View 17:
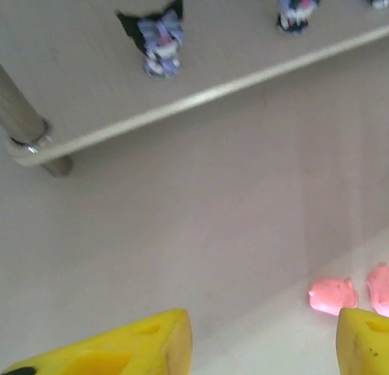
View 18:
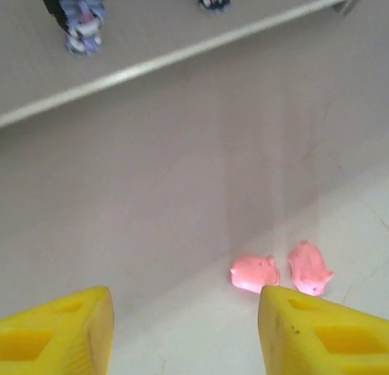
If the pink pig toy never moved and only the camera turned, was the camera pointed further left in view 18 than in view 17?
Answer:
no
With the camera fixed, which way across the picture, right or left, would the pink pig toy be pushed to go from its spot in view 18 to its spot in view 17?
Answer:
right
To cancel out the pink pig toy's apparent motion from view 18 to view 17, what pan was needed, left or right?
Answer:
right
